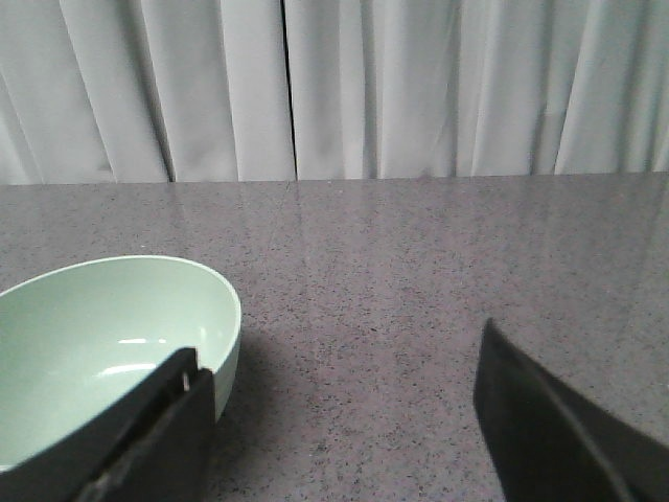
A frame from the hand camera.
What is the fingertip distance to the green bowl @ x=105, y=345 (inches)? Just the number. 14.4
